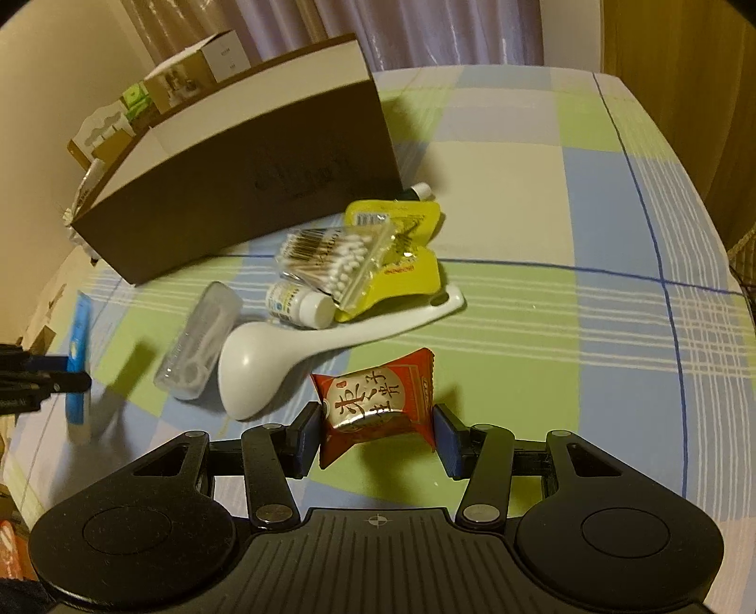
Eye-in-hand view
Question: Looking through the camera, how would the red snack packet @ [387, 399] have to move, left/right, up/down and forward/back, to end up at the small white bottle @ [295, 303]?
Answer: left: 2.4 inches / up: 1.7 inches / forward: 4.2 inches

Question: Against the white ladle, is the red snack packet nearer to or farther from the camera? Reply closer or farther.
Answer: closer

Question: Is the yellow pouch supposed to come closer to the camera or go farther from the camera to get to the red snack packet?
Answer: closer

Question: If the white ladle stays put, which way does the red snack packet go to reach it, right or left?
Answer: left

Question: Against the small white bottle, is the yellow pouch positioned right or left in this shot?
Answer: right

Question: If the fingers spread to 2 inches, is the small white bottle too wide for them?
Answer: nope

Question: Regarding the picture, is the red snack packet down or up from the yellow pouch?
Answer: down

